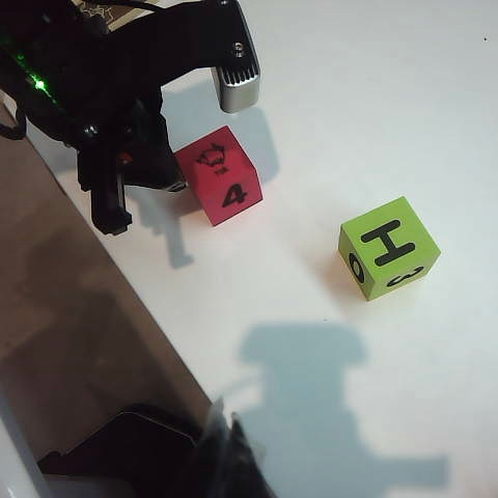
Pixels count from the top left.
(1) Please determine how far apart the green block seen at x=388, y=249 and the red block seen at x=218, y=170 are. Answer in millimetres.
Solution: 142 mm
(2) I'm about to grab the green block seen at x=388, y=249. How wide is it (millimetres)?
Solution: 63 mm
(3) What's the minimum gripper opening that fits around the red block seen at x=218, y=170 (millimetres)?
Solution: 50 mm
